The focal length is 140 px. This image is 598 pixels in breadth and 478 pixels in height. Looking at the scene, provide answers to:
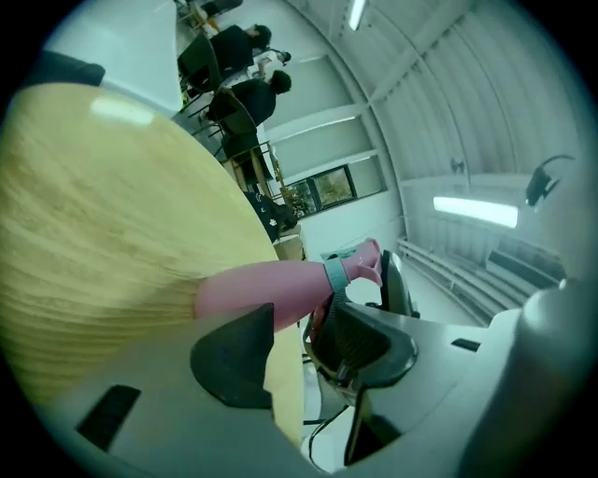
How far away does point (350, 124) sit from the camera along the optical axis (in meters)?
2.234

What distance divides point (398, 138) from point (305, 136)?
169.4 cm

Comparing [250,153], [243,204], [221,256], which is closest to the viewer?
[221,256]

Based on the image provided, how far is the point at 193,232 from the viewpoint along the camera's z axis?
13.7 centimetres

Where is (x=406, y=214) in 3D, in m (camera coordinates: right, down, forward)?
(2.016, -0.439, 2.333)

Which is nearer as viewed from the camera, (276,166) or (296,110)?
(276,166)

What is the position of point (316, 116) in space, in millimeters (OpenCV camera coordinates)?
(257, -2158, 2056)

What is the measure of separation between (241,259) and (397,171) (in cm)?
290.7

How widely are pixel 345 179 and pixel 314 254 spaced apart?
1.589m

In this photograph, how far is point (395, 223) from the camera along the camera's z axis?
8.454 ft

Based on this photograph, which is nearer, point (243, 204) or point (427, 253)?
point (243, 204)

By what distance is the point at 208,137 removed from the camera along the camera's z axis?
1.310 m

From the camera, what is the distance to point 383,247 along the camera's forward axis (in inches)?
106.53

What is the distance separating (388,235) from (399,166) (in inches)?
53.59

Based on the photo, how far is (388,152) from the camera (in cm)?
221.9

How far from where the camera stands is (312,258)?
2.745 meters

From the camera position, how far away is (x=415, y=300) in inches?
68.98
